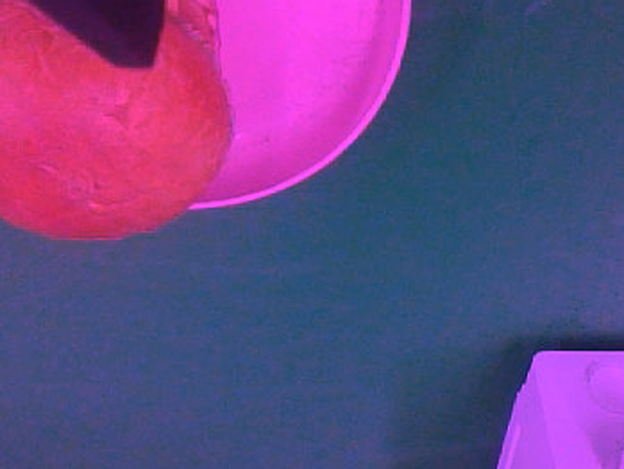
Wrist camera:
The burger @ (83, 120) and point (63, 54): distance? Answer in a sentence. The distance is about 2.2 centimeters.
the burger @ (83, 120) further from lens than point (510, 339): no
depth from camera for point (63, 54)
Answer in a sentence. The camera is 29.9 centimeters from point (63, 54).
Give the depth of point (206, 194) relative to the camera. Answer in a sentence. I'd estimate 42.5 centimeters.
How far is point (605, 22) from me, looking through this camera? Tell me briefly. Depth: 39.2 centimeters.
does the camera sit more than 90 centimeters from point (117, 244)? no
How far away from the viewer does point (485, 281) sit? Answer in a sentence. It's roughly 50.1 centimeters from the lens.
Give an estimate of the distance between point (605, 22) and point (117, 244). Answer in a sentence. That's roughly 27.0 centimeters.
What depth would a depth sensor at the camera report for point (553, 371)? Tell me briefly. About 51.2 centimeters from the camera.
